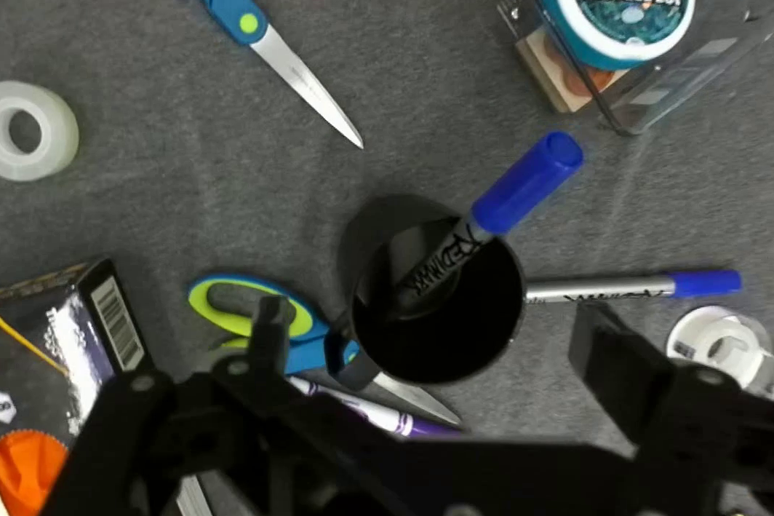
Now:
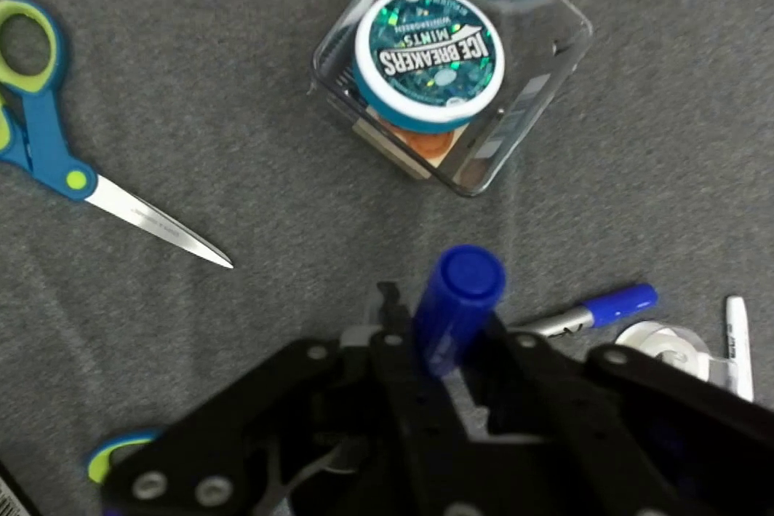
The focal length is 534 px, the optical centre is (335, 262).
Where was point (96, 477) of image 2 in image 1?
[194, 303]
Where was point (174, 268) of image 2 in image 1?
[309, 134]
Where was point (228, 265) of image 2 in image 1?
[360, 145]
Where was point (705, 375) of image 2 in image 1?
[755, 370]
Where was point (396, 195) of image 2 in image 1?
[530, 122]
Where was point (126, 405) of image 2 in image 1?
[233, 248]
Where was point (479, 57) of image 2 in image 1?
[670, 4]
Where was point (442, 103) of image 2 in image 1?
[623, 40]
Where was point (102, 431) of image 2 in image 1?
[207, 264]
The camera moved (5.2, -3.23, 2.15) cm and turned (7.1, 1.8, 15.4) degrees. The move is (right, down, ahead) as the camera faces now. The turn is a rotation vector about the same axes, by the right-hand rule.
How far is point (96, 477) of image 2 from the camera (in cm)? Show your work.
Same point in image 1: (194, 303)
Lens distortion: small
With the camera's turn undone = (194, 303) rotated by (-7.1, -1.8, -15.4) degrees = (198, 410)
Parallax in x = 198 - 96 = 102 px
Pixels from centre = 198 - 335 = -137 px
Depth = (focal length × move right - pixels from centre × move ahead) / parallax = (534 × 5.2 - (-137) × 2.15) / 102 = (2776.8 - (-294.55)) / 102 = 3071.35 / 102 = 30.1 cm
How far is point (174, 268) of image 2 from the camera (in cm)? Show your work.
Same point in image 1: (309, 134)
Lens distortion: small
With the camera's turn undone = (309, 134) rotated by (-7.1, -1.8, -15.4) degrees = (269, 215)
Parallax in x = 269 - 174 = 95 px
Pixels from centre = 269 - 335 = -66 px
Depth = (focal length × move right - pixels from centre × move ahead) / parallax = (534 × 5.2 - (-66) × 2.15) / 95 = (2776.8 - (-141.9)) / 95 = 2918.7 / 95 = 30.7 cm
